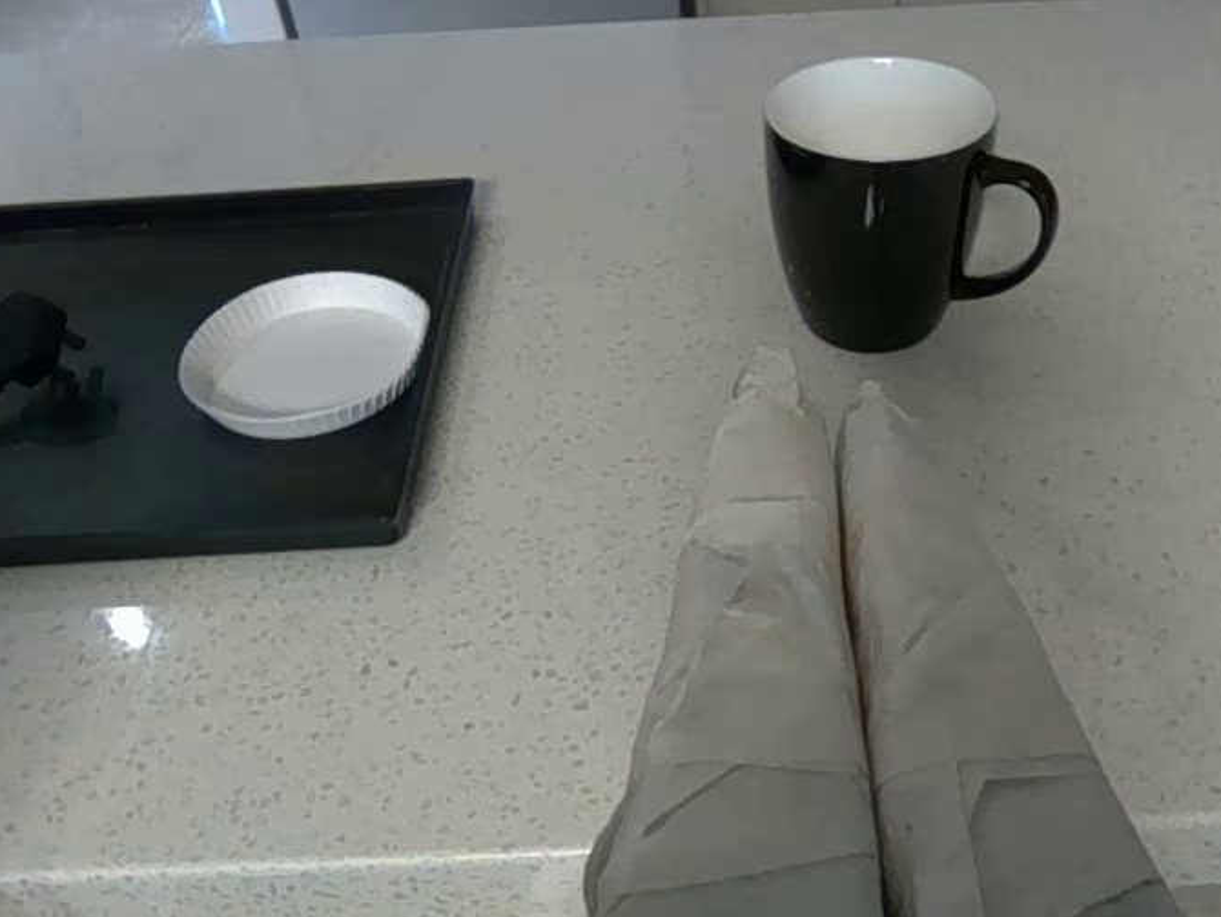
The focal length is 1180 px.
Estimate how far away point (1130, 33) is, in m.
0.704
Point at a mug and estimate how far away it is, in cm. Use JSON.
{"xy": [884, 208], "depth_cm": 42.8}
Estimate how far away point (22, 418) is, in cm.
46.7
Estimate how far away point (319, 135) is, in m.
0.623
